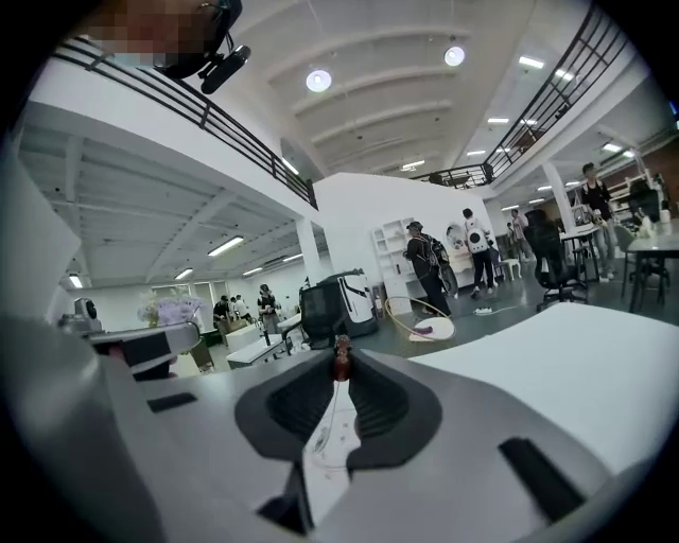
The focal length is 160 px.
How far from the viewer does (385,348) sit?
2098 millimetres

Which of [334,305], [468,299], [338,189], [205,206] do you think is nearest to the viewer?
[334,305]

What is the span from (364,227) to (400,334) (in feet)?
8.787

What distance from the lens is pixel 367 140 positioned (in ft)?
19.667

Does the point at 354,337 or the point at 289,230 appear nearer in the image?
the point at 354,337

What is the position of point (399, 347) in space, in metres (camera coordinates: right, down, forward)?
(0.797, 1.044, 2.020)

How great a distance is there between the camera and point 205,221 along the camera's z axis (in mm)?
2229

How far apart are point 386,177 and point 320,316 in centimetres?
389.8

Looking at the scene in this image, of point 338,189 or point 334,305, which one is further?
point 338,189

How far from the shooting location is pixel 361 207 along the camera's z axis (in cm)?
398.9

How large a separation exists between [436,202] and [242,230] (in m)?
4.917

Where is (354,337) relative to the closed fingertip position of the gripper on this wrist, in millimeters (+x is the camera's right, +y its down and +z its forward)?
(240, 1109, 2580)

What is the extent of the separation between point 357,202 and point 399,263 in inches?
76.65

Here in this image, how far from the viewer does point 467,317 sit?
212.1cm

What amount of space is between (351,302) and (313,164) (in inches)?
219.75

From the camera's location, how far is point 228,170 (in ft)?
4.958

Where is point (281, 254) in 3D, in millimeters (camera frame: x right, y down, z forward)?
(-2485, -735, 6390)

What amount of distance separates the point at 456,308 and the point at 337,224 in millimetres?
3411

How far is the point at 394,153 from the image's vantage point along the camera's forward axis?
7083 millimetres

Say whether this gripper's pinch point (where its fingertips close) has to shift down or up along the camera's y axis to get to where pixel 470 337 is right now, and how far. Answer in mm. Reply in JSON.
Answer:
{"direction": "down", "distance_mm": 782}

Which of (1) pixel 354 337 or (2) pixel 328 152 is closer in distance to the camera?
(1) pixel 354 337

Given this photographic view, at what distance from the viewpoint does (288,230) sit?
4.108m

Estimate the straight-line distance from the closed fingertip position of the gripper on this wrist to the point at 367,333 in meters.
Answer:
2.841

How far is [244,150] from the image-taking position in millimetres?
2143

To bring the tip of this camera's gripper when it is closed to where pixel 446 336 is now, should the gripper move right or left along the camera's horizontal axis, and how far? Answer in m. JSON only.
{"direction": "right", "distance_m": 0.751}

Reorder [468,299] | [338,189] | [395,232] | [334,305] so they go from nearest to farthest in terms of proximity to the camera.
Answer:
1. [334,305]
2. [468,299]
3. [395,232]
4. [338,189]

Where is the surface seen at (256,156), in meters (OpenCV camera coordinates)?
(-1.559, -2.109, 2.351)
